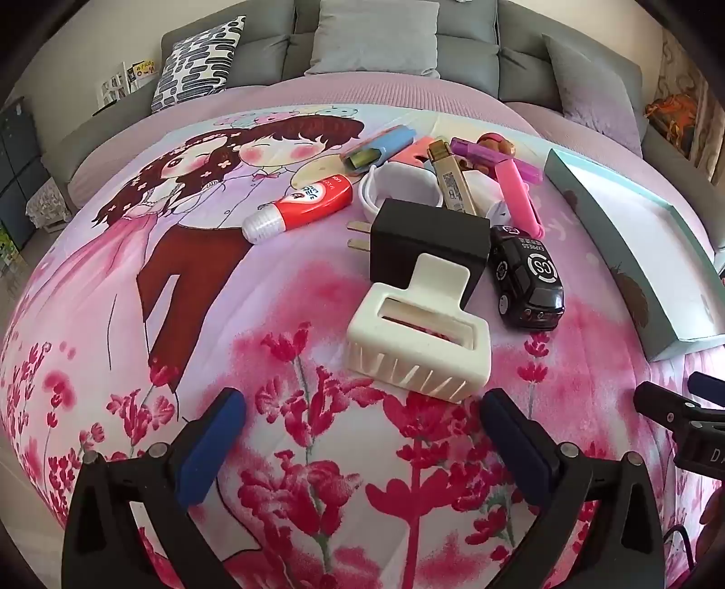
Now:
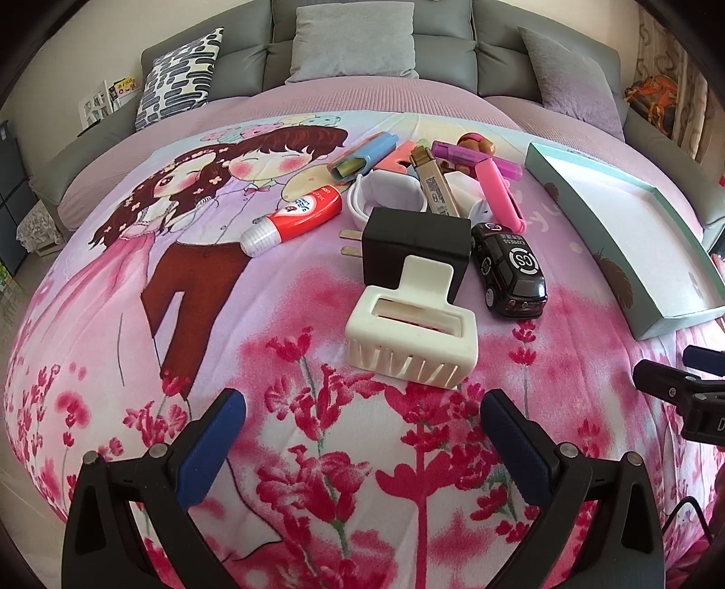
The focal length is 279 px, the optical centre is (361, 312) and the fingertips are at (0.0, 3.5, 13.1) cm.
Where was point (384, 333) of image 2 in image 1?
[390, 338]
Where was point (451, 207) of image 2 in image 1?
[468, 205]
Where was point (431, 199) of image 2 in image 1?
[447, 195]
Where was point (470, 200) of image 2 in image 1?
[487, 201]
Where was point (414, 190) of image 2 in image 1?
[430, 185]
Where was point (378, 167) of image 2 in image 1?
[393, 160]
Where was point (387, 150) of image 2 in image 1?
[404, 143]
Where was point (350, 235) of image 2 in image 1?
[359, 227]
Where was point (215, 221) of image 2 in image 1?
[219, 205]
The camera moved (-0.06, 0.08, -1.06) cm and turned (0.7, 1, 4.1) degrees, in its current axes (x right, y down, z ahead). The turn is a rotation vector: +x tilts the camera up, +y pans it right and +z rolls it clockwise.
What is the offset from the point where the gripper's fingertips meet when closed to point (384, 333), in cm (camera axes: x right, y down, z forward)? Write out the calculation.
Match in image 1: (390, 338)
Lens distortion: small
Without the rotation = (390, 338) rotated by (-0.7, -1, -4.1) degrees = (387, 339)
Shift in y = 339 − 333 = 6 px, too small to triangulate
Estimated depth ≈ 10.2 cm
Right of the camera = (x − centre x) × depth ÷ focal length = (384 − 361) × 10.2 ÷ 279 = 0.8 cm
Down from the camera = (y − centre y) × depth ÷ focal length = (333 − 312) × 10.2 ÷ 279 = 0.8 cm
From the fingertips = (right, down, depth) − fingertips = (0.8, 0.8, 10.2) − (0.0, 3.5, 13.1) = (0.8, -2.7, -2.9) cm
Would closing now pinch that exact spot? no
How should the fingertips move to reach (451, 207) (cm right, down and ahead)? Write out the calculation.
Match in image 1: (468, 205)
Lens distortion: too large to triangulate
Estimated depth ≈ 15.2 cm
Right of the camera ≈ 5.4 cm
Down from the camera ≈ -6.2 cm
From the fingertips = (right, down, depth) − fingertips = (5.4, -6.2, 15.2) − (0.0, 3.5, 13.1) = (5.4, -9.7, 2.1) cm
Would closing now pinch that exact spot? no
